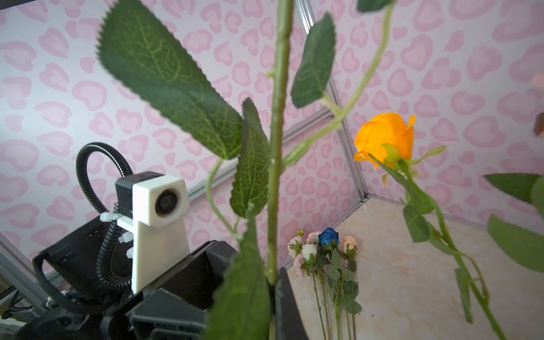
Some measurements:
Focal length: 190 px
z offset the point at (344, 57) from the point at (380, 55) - 10 cm
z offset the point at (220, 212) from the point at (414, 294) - 22 cm
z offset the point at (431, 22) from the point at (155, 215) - 29 cm
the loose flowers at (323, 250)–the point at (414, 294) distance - 24 cm
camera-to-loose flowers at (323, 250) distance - 63 cm
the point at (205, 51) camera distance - 59 cm
